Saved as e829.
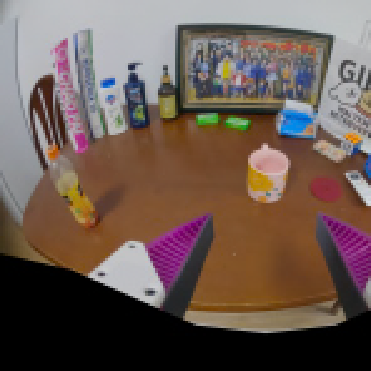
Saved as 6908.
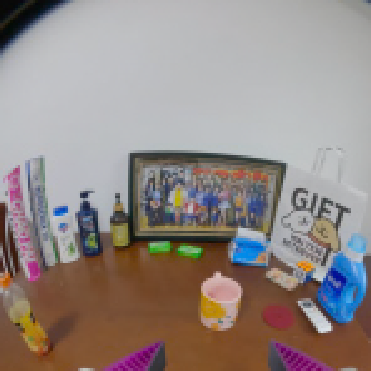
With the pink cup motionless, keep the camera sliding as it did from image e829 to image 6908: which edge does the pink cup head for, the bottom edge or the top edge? the bottom edge
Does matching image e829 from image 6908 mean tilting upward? no
